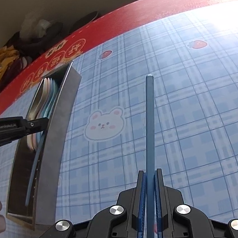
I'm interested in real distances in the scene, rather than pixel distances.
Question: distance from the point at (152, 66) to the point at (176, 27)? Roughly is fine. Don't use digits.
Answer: one hundred ten millimetres

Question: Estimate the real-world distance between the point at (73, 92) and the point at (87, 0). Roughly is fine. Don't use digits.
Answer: one thousand fifty-five millimetres

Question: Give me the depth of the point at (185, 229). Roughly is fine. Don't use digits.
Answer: sixty-two millimetres

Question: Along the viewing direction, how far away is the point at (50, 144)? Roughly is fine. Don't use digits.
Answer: two hundred thirty-one millimetres

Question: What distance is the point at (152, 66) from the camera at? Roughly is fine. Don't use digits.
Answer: two hundred fifty-two millimetres

